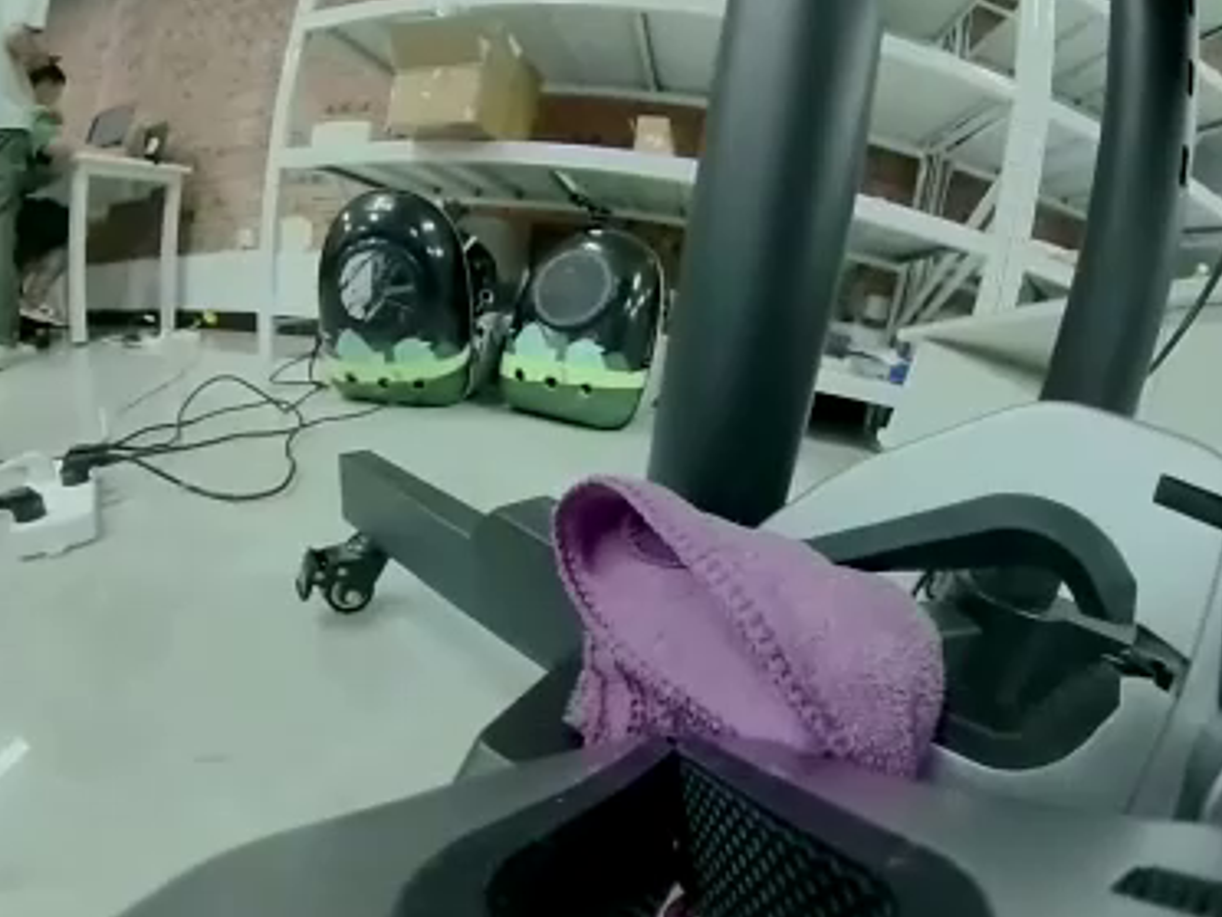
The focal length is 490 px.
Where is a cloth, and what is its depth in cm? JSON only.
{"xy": [753, 635], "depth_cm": 8.4}
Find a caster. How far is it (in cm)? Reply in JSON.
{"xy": [349, 576], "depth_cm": 32.5}
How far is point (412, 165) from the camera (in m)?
1.137
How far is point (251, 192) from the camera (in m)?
1.646
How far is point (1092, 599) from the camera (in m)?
0.076
